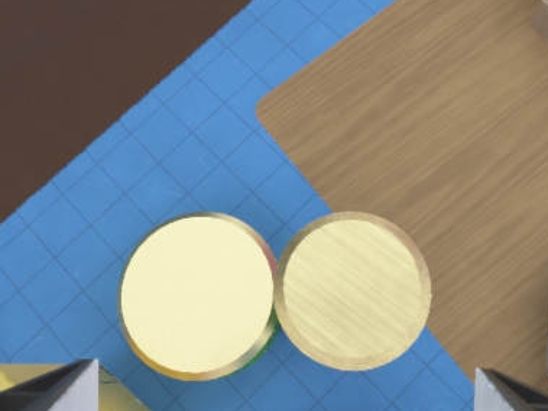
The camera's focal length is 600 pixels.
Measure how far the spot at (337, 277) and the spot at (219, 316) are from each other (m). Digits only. 0.115
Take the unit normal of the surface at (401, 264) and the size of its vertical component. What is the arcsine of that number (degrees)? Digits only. 90
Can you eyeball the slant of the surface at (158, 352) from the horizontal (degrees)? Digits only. 1
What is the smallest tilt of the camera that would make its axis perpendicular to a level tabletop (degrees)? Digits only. 16
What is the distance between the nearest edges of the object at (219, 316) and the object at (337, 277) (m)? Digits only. 0.006
